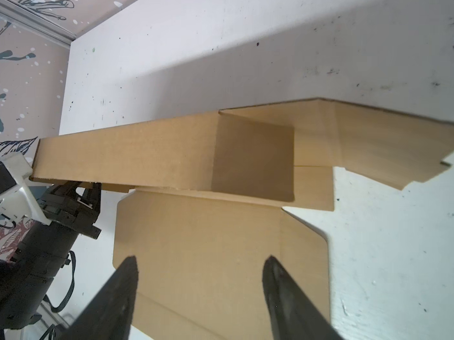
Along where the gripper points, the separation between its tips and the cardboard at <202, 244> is 16.1 cm.
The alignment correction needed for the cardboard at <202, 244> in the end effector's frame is 0.6 cm right and 17.9 cm down.
